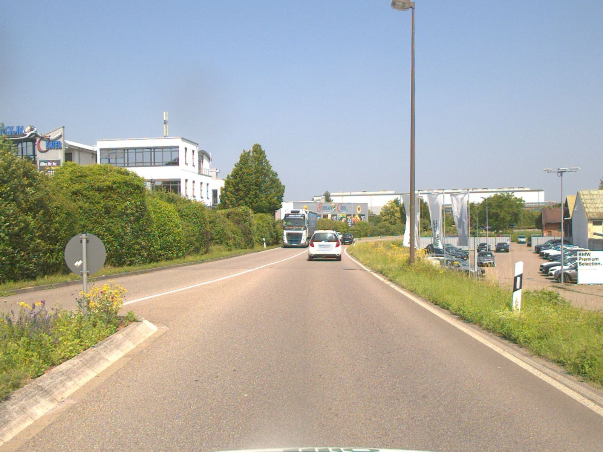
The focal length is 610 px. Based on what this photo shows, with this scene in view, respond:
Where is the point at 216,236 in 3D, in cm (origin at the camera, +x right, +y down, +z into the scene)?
(-598, 69, 4262)

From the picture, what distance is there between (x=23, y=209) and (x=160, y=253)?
1135 centimetres

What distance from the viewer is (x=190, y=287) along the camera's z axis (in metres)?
16.5

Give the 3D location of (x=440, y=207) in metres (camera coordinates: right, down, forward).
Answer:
(9.42, -1.19, 41.39)

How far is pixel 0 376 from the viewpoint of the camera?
548cm

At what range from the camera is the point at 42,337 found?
6811 millimetres

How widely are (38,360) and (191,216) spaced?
2852 cm

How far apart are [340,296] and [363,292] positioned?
1196mm

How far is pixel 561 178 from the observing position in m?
41.3

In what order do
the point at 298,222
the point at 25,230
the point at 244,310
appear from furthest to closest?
the point at 298,222 → the point at 25,230 → the point at 244,310

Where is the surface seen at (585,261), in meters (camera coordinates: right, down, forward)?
(18.49, 2.23, 39.79)

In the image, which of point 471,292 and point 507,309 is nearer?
point 507,309

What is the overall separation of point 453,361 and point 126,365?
3.72 metres

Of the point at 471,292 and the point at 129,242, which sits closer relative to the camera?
the point at 471,292

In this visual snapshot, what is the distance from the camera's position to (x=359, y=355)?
739 centimetres

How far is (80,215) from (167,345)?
16.0 meters

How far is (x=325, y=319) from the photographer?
404 inches

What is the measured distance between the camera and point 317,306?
12.0 meters

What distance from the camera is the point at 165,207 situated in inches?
1197

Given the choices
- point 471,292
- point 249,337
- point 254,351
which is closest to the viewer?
point 254,351

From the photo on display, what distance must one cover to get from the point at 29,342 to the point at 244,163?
6221cm

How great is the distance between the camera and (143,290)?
15.8 m

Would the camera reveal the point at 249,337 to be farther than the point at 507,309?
No
